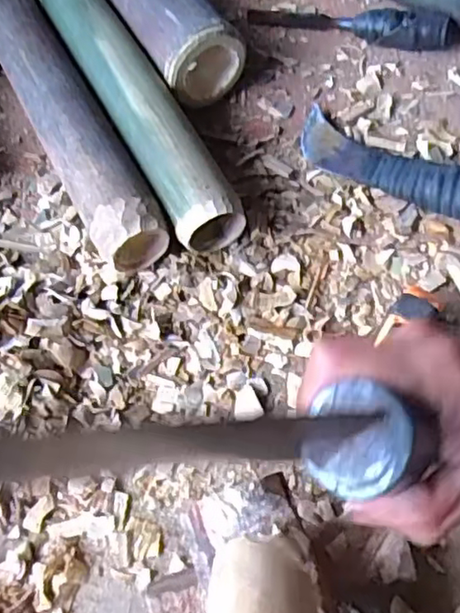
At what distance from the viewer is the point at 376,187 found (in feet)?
1.776

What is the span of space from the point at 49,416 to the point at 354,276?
10.51 inches

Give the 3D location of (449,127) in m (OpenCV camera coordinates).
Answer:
(0.199, -0.163, 0.573)

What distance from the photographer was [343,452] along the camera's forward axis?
9.04 inches

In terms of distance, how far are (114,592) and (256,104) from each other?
0.433 meters

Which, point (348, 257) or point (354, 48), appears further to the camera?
point (354, 48)

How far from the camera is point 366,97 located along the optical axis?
59.2 cm

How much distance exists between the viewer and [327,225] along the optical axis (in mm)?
532

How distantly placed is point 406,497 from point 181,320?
0.959 feet

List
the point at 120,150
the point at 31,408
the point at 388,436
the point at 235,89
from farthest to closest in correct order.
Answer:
1. the point at 235,89
2. the point at 120,150
3. the point at 31,408
4. the point at 388,436

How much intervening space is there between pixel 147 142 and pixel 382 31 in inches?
10.59

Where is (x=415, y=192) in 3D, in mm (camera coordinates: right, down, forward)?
(153, -95, 524)

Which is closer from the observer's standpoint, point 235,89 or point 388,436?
point 388,436

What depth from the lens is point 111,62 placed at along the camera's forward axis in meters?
0.543

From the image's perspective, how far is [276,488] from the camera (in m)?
0.376

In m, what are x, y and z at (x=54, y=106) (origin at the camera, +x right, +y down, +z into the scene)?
(-0.154, -0.176, 0.526)

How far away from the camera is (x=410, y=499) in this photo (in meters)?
0.240

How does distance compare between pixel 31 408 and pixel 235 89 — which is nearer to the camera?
pixel 31 408

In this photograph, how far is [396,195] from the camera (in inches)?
21.03

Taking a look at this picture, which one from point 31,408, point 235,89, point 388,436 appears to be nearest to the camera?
point 388,436

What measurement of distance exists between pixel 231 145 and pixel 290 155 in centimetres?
5.5

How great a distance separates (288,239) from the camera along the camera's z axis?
529 millimetres

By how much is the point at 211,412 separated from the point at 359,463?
25.9 centimetres
